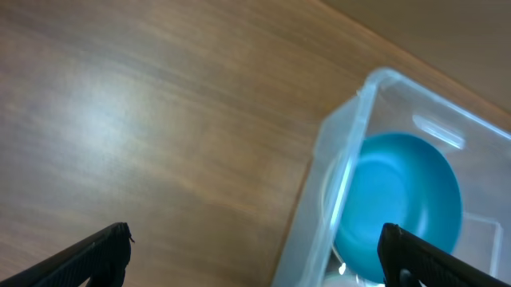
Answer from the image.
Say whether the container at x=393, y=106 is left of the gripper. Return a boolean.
False
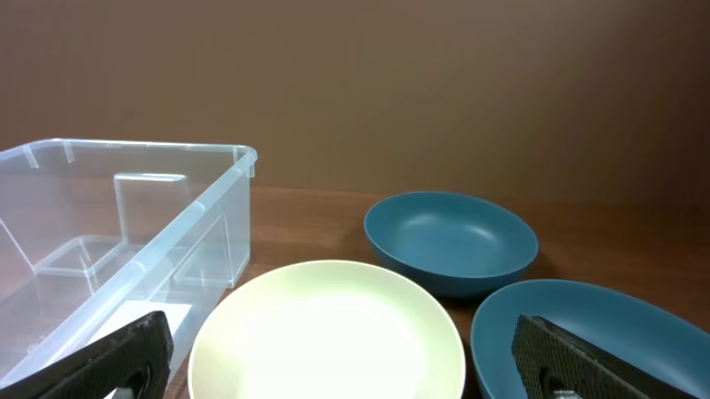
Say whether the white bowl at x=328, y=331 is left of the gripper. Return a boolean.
True
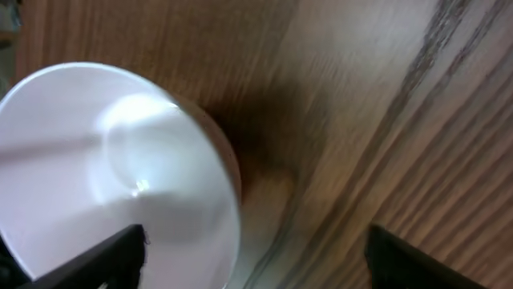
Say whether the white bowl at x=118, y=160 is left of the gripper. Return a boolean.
True
